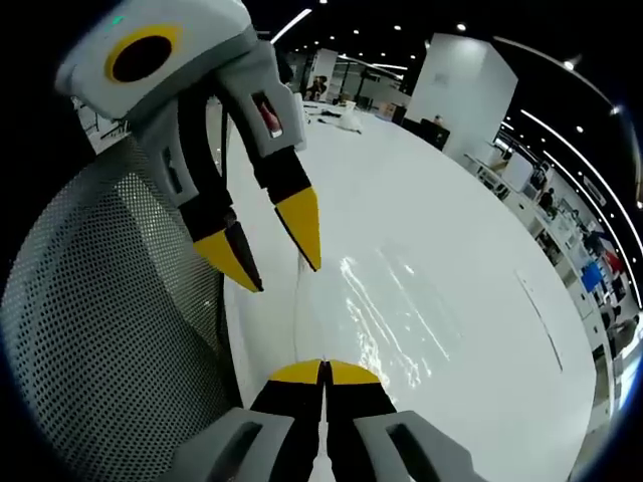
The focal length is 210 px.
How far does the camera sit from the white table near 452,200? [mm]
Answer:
522 millimetres
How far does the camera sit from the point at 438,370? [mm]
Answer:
183 millimetres
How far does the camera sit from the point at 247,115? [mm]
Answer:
81 millimetres
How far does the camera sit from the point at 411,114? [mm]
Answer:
2233 millimetres
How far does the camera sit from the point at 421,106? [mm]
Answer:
2050 millimetres
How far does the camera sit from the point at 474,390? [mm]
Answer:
166 millimetres
